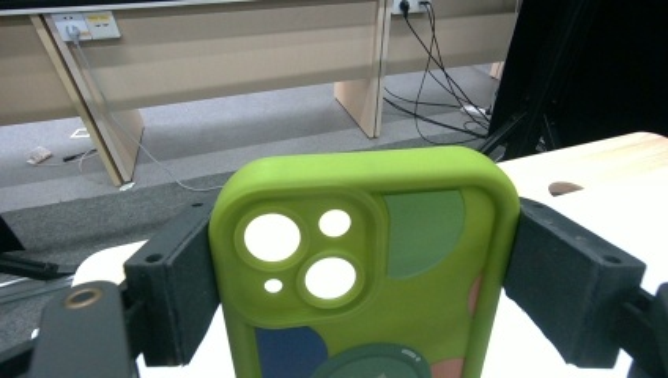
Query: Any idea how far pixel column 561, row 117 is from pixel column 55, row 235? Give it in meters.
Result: 2.017 meters
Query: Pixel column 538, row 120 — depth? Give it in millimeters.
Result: 1307 millimeters
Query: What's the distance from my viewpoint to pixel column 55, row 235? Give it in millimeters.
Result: 1327 millimeters
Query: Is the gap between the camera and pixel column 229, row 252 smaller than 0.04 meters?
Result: no
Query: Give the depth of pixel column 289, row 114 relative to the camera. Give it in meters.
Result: 2.098 meters
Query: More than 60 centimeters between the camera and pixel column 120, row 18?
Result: yes
